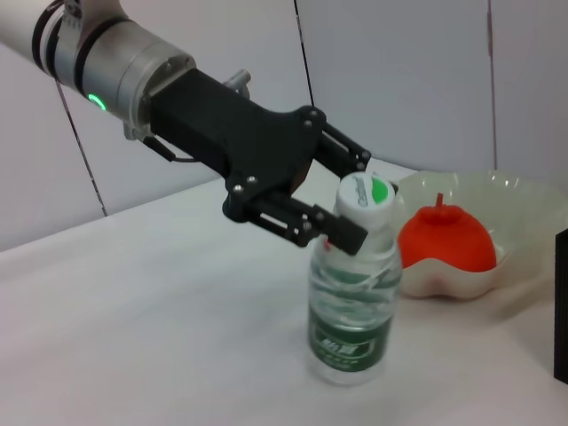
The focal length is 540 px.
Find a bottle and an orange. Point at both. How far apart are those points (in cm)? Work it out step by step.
Bottle: pixel (354, 311), depth ≈ 34.5 cm
Orange: pixel (444, 240), depth ≈ 47.1 cm
Offset across the image ≈ 10.1 cm
Depth offset = 47.1 − 34.5 = 12.6 cm
Straight-line distance = √(offset across the image² + depth offset²) = √(10.1² + 12.6²) = 16.1 cm
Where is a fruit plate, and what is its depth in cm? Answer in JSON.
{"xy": [479, 190], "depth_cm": 58.6}
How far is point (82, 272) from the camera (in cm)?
68.3
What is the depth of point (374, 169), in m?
0.827
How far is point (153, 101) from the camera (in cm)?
31.8
